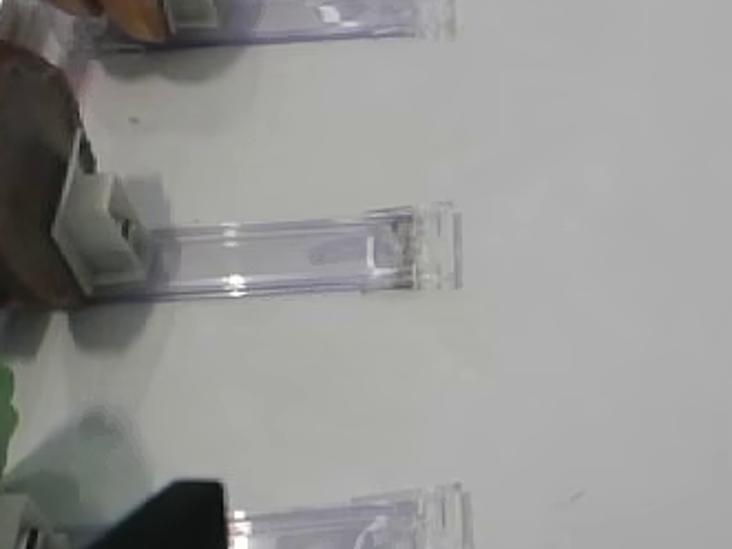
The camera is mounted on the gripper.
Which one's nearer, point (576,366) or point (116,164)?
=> point (576,366)
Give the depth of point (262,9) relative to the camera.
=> 50.0cm
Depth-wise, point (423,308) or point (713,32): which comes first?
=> point (423,308)
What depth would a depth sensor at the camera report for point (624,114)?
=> 43.9cm
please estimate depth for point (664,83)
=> 44.9cm
